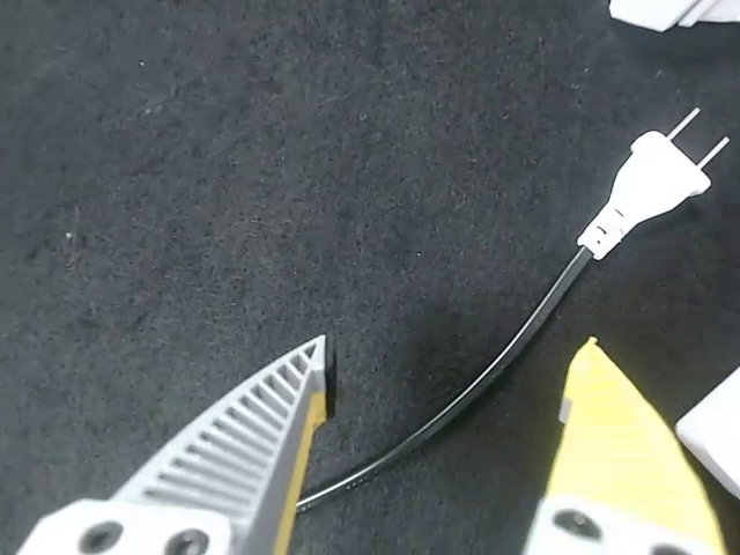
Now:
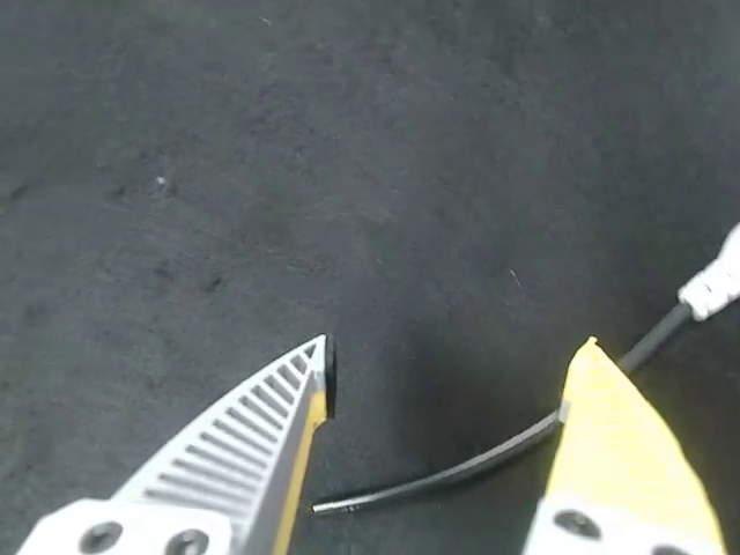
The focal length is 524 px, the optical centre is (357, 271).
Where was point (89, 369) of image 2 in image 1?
[36, 427]
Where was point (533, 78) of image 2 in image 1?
[411, 72]
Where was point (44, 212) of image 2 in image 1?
out of view
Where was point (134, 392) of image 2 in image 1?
[82, 442]
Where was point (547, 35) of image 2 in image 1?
[418, 30]
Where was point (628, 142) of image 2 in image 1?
[511, 117]
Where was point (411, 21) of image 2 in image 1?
[287, 41]
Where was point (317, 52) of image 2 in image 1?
[204, 86]
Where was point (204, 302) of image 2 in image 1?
[134, 343]
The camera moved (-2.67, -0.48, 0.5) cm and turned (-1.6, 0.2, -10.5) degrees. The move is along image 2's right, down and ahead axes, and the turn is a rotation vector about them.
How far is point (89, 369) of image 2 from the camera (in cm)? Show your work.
Same point in image 1: (36, 427)
Lens distortion: small
Corrected for the turn = (36, 427) rotated by (1.6, -0.2, 10.5) degrees = (14, 351)
Shift in x = 14 - 89 = -75 px
Pixels from centre = 14 - 357 = -343 px
Depth = (focal length × move right - pixels from centre × move ahead) / shift = (524 × (-2.67) - (-343) × 0.5) / (-75) = (-1399.08 - (-171.5)) / (-75) = -1227.58 / (-75) = 16.4 cm
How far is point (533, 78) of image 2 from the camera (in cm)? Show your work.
Same point in image 1: (411, 72)
Lens distortion: small
Corrected for the turn = (411, 72) rotated by (1.6, -0.2, 10.5) degrees = (447, 68)
Shift in x = 447 - 533 = -86 px
Pixels from centre = 447 - 357 = 90 px
Depth = (focal length × move right - pixels from centre × move ahead) / shift = (524 × (-2.67) - 90 × 0.5) / (-86) = (-1399.08 - 45) / (-86) = -1444.08 / (-86) = 16.8 cm
